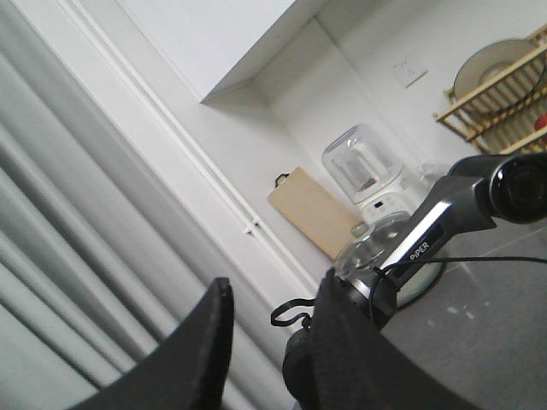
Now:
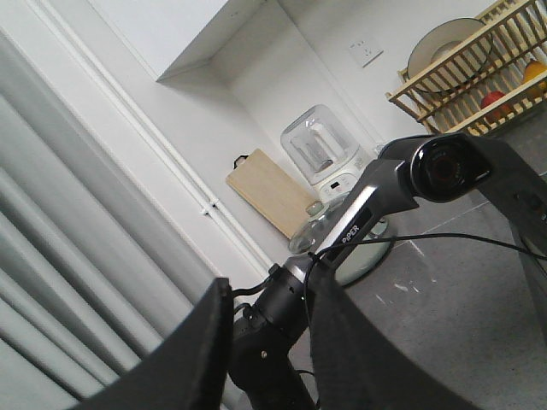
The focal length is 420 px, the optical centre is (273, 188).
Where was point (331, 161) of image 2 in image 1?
[374, 180]
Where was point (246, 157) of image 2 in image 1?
[287, 176]
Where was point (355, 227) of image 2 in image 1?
moved
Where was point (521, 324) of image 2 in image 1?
out of view
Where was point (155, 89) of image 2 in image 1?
[199, 110]
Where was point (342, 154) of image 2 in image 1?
[385, 173]
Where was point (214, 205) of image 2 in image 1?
[256, 224]
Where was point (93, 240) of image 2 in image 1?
[144, 258]
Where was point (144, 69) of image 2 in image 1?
[188, 91]
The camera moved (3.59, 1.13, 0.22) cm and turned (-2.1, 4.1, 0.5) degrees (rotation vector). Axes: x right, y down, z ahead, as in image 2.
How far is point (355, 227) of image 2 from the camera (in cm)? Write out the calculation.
Match in image 1: it moved, so can't triangulate
Depth by eye ≈ 40.8 cm
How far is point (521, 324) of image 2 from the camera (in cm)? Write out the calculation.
Match in image 1: out of view, so can't triangulate
Depth by eye ≈ 58.3 cm
